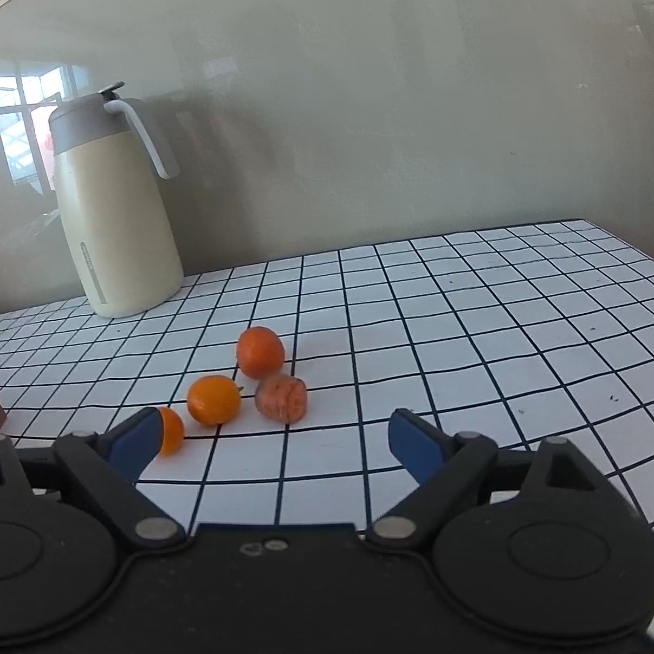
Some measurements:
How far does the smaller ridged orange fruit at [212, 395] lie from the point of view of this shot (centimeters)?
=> about 25.9 cm
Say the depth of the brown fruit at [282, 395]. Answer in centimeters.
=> about 24.7 cm
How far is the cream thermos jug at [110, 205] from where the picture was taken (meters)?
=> about 0.420 m
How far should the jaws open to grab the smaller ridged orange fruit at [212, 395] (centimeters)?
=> about 3.6 cm
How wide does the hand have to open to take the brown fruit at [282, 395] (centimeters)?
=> about 3.3 cm
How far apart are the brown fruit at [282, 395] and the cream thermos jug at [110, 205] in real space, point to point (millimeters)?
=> about 313 mm
